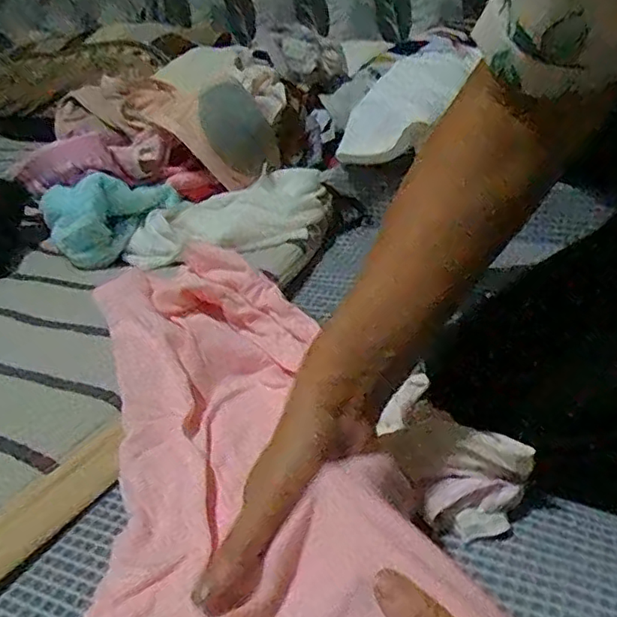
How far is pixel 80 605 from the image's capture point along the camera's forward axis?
382 millimetres

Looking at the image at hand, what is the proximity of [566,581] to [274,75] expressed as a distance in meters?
0.762

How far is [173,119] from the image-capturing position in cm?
72.3

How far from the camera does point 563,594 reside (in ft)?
1.172

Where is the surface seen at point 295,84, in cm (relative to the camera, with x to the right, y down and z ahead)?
(-1.9, -33.7, 90.0)

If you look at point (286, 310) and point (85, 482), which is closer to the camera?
point (85, 482)

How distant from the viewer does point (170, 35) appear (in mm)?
1582

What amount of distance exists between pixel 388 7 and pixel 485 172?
110.5 centimetres

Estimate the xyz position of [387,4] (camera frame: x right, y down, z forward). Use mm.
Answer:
(172, -658, 1289)

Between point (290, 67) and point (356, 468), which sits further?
point (290, 67)

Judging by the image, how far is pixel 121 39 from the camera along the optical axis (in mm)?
1447

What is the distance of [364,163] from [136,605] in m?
0.572

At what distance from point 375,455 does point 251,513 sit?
7.8 cm

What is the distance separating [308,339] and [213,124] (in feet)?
1.150

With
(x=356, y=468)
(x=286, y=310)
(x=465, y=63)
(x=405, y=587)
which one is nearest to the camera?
(x=405, y=587)

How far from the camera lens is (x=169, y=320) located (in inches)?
22.16

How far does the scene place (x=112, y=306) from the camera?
60.6cm

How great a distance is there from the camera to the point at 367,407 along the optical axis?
34.3 cm

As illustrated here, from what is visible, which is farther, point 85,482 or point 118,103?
point 118,103

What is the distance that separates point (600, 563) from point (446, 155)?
10.85 inches

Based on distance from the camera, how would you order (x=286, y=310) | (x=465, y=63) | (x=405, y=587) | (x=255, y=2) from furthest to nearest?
(x=255, y=2) → (x=465, y=63) → (x=286, y=310) → (x=405, y=587)

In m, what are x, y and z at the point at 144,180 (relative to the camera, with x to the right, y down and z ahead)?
(-0.208, -0.163, 0.769)

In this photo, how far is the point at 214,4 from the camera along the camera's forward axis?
164.9 cm
